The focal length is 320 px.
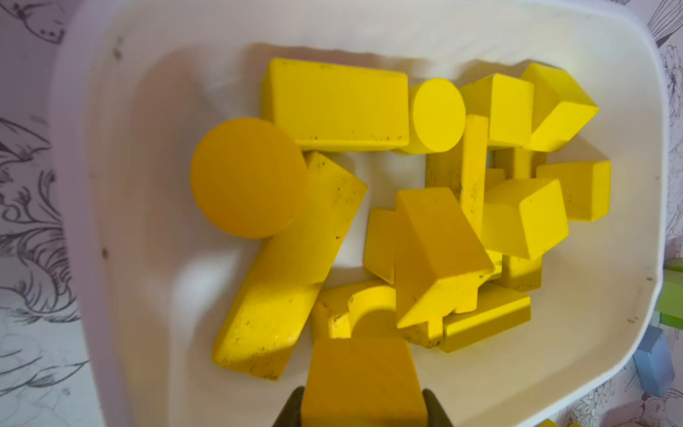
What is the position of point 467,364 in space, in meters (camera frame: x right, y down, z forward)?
(0.065, 0.072, 0.156)

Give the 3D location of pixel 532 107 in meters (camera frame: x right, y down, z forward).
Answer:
(0.098, -0.051, 0.159)

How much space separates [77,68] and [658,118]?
22.9 centimetres

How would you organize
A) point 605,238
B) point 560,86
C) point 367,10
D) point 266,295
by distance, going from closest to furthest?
point 367,10 → point 266,295 → point 560,86 → point 605,238

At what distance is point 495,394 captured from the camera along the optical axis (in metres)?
0.139

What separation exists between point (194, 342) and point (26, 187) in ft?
0.253

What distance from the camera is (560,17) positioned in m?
0.122

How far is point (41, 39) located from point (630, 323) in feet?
0.922

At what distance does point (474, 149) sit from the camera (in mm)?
148

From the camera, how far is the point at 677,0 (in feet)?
0.845

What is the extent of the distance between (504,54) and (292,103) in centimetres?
10.6

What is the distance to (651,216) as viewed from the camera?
0.517ft

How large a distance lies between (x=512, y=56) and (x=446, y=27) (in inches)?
2.00

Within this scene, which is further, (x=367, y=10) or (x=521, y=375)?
(x=521, y=375)

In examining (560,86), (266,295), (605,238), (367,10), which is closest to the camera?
(367,10)

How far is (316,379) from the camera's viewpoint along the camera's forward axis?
0.083 metres

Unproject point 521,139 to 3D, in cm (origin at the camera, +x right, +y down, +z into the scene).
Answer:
(9.2, -3.5, 15.8)

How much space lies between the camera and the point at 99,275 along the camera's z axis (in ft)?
0.239

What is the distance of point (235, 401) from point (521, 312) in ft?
0.484

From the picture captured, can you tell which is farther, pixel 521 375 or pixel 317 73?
pixel 521 375

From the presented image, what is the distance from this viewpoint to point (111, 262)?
3.06 inches

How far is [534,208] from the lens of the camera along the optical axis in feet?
0.474

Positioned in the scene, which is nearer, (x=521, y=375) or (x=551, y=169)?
(x=521, y=375)
